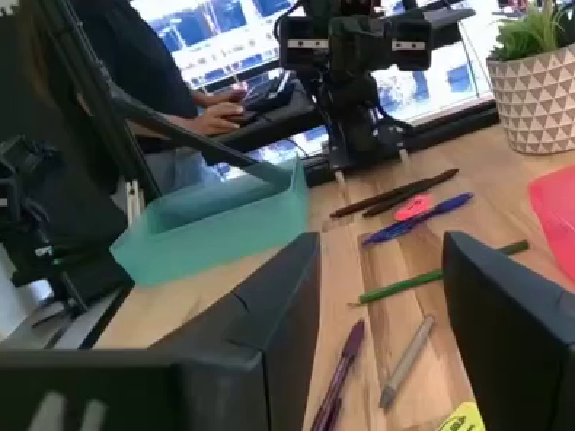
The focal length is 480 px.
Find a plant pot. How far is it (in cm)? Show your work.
Pixel: (548, 86)
Endpoints: (541, 55), (566, 150)
Size in the image = sqrt((566 - 541)**2 + (150 - 55)**2) = 98 px
Actual size ~ 12.4 cm
Distance from the camera = focal length * actual size / size in the image = 480 * 12.4 / 98 = 60.7 cm
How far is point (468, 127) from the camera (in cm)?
77.8
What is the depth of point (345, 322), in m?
0.417
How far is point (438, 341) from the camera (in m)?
0.356
